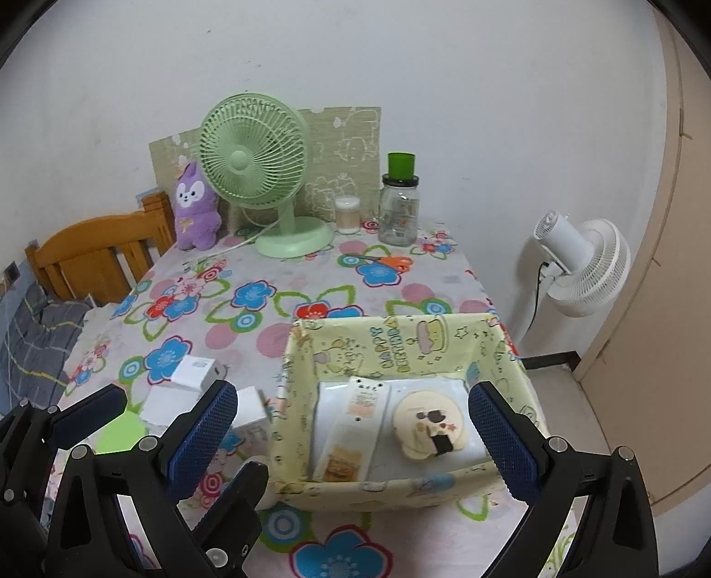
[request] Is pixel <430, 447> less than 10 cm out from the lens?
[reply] No.
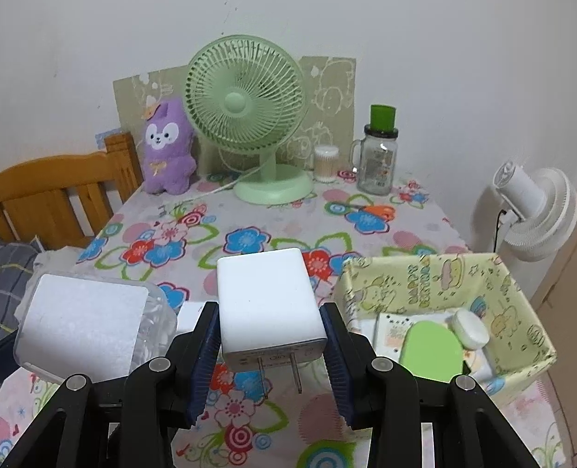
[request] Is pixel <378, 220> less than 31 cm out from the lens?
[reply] No.
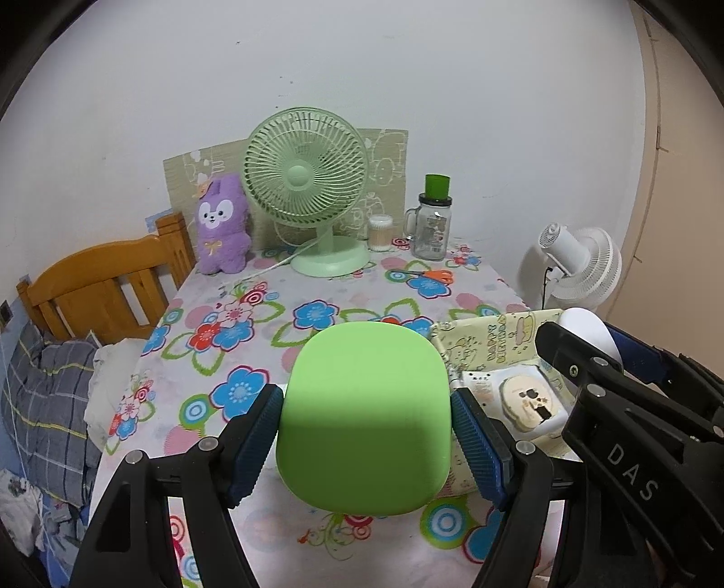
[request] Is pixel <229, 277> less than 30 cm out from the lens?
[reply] No.
